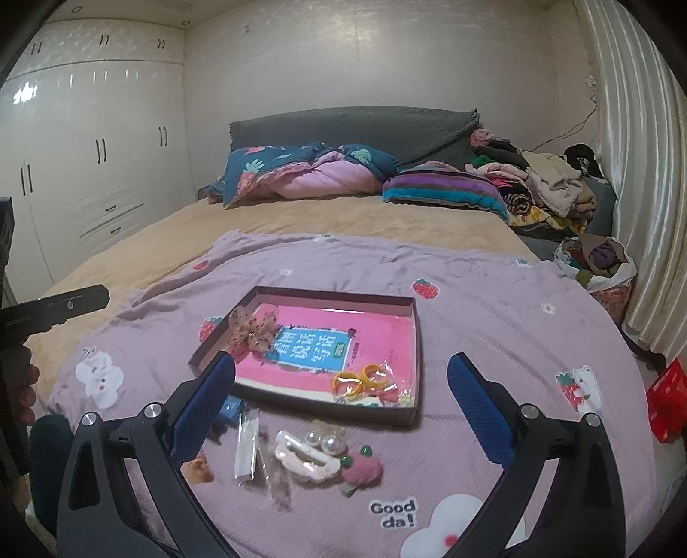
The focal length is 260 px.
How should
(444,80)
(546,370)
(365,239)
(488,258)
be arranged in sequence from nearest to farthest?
(546,370) < (488,258) < (365,239) < (444,80)

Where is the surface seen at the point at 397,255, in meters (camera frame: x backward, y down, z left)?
(-0.660, -0.068, -0.143)

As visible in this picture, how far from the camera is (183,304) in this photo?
48.7cm

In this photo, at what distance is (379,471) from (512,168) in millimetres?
1743

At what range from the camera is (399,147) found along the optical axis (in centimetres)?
181.8

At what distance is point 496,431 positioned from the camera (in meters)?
0.063

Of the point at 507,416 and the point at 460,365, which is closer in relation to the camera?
the point at 507,416

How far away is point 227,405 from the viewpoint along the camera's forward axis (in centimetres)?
27.5

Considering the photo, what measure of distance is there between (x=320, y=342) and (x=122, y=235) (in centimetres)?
241.9

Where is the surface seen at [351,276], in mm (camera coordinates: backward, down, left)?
(-579, -13, -23)

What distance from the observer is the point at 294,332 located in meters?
0.427

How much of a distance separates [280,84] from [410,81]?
3.824 ft

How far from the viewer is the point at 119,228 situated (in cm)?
169.8

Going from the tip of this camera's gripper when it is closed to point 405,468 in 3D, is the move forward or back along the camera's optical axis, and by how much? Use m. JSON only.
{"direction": "forward", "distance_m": 0.090}

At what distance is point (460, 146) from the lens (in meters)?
1.696

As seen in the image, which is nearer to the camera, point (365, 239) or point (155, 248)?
point (365, 239)

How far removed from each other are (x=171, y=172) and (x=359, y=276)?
270.7cm

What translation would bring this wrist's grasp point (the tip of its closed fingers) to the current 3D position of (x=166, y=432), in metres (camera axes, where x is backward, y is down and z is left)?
(0.074, 0.008, 0.053)

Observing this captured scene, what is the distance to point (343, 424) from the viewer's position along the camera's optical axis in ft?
0.900

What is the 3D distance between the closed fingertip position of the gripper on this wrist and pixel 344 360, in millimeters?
249

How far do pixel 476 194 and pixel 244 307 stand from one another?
1.123 meters

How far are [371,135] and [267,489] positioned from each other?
7.082ft

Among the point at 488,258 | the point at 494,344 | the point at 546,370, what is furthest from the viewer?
the point at 488,258

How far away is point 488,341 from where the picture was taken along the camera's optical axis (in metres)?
0.367

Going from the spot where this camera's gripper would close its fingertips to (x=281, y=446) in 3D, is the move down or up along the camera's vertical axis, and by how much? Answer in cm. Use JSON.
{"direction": "down", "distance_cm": 13.6}

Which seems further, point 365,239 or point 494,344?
point 365,239

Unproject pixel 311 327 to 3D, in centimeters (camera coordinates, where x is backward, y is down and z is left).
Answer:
(-43.7, 7.6, 5.0)
